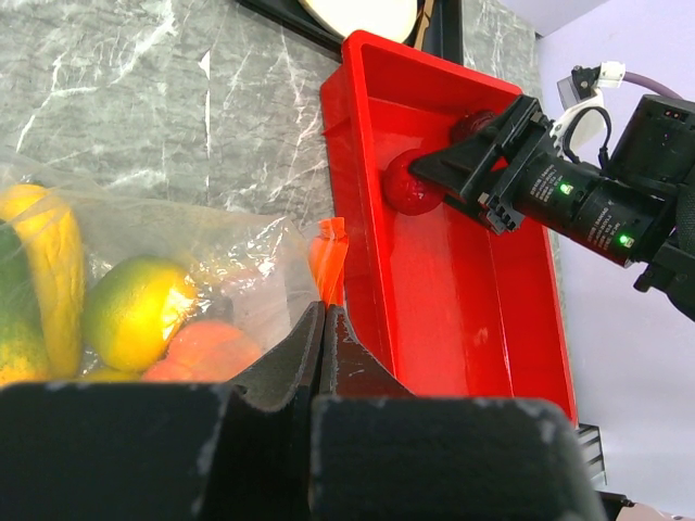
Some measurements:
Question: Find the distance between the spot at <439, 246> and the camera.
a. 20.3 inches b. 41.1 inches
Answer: a

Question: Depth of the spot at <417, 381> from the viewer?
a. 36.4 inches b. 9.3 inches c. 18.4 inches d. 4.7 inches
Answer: c

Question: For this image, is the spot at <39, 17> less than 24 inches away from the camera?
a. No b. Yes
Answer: b

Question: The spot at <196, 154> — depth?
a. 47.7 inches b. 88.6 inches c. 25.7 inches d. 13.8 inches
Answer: d

